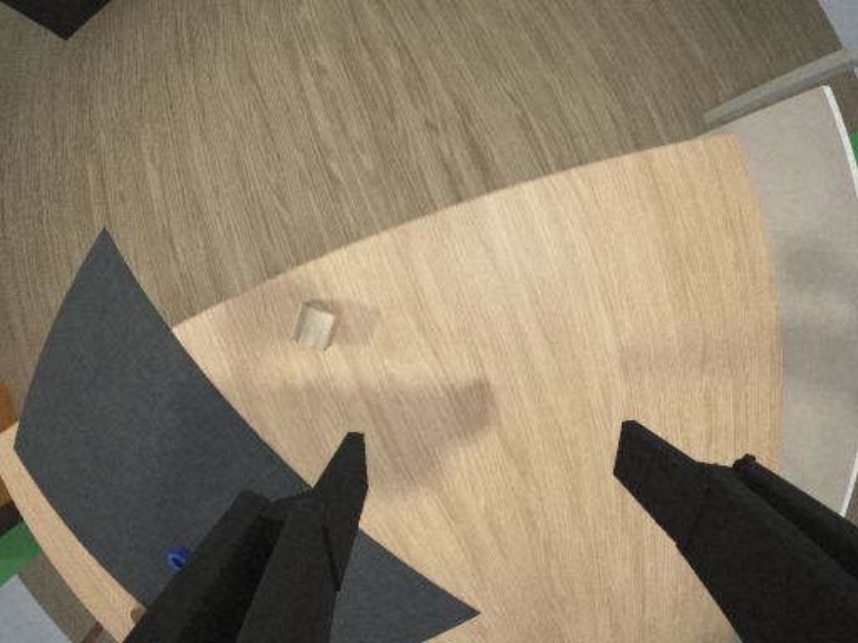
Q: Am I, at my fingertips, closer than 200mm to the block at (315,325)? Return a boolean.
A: True
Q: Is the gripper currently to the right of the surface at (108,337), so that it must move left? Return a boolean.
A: True
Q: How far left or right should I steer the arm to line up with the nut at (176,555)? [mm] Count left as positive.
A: 274
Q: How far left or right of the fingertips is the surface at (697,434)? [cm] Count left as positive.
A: -23.0
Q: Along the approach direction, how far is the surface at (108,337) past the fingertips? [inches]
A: 4.8
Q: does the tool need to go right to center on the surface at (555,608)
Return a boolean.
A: True
